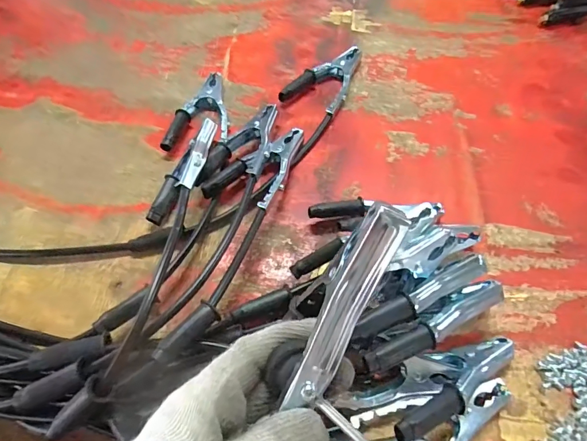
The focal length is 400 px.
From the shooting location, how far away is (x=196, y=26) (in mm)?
663

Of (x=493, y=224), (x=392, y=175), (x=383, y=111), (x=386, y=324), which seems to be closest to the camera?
(x=386, y=324)

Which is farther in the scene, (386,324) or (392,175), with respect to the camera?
(392,175)

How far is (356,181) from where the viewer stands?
1.632 ft

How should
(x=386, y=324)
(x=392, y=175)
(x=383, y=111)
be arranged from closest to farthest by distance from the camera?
(x=386, y=324), (x=392, y=175), (x=383, y=111)

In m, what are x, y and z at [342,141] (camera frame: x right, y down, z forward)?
(0.065, -0.104, 0.530)

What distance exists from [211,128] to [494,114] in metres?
0.38

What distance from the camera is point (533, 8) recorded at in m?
0.67

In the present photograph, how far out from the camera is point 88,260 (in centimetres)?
44.4

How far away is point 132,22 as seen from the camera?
2.170 feet

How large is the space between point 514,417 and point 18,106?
2.341 feet

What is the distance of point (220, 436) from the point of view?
19.6 cm

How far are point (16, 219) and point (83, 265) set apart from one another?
0.11 metres

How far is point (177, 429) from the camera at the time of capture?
18.8cm

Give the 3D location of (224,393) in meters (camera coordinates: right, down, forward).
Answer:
(-0.034, 0.085, 0.199)

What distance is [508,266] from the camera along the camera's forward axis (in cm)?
43.1

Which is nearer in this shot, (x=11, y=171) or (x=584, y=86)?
(x=11, y=171)

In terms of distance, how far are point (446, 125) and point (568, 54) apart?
23.3 centimetres

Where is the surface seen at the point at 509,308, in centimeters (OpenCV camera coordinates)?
(21.8, 8.9, 40.4)

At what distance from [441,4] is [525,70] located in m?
0.20

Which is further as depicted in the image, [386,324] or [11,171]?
[11,171]

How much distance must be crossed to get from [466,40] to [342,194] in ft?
1.19

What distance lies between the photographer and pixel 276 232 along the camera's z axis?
0.46 m
